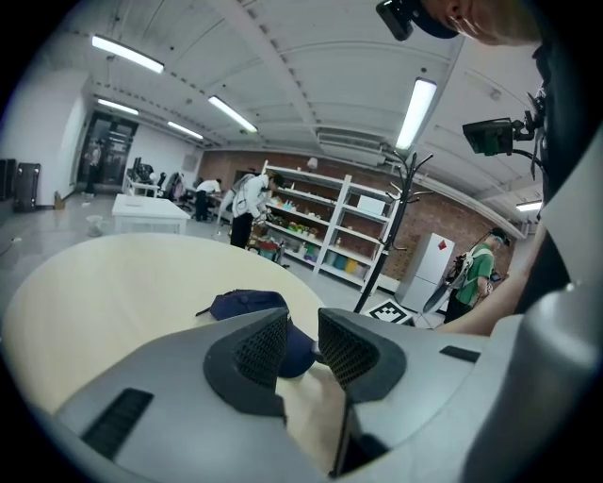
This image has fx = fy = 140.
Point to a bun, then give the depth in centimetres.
I don't see a bun.
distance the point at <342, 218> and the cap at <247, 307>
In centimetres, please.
308 centimetres
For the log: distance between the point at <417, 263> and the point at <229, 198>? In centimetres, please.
354 centimetres
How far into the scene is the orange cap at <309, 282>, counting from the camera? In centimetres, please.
This image doesn't seem to have an orange cap in it.
